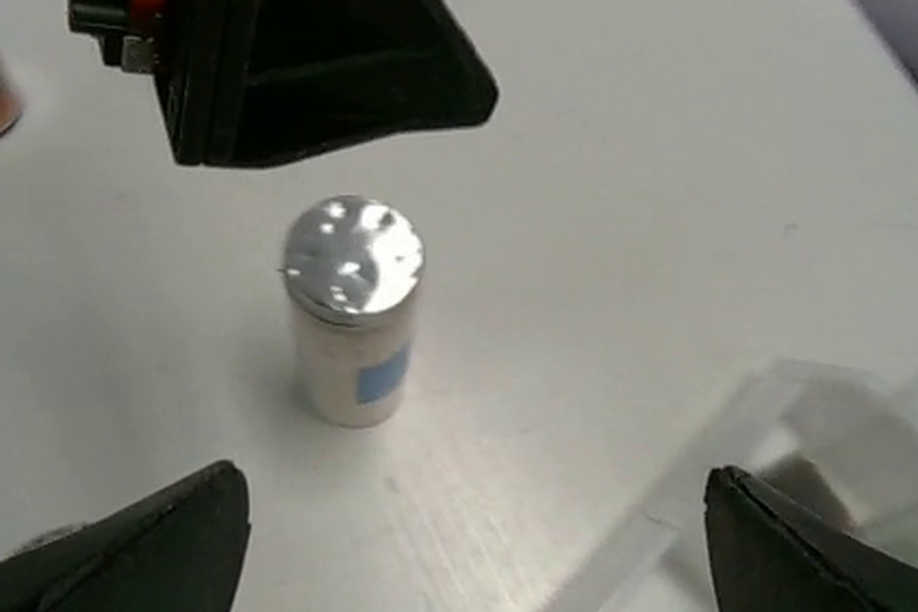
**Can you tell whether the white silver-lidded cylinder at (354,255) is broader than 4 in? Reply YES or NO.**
NO

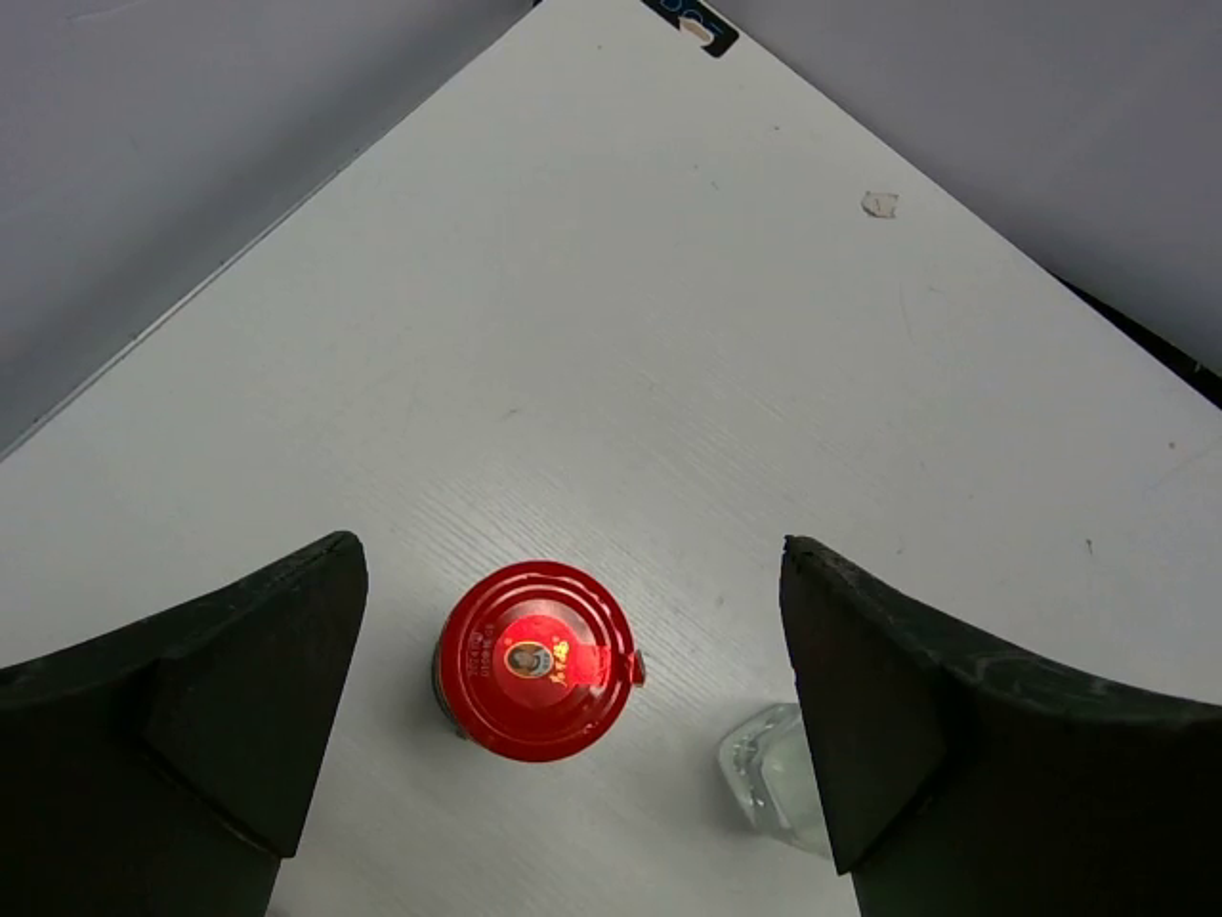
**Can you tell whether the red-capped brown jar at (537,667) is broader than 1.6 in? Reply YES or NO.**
YES

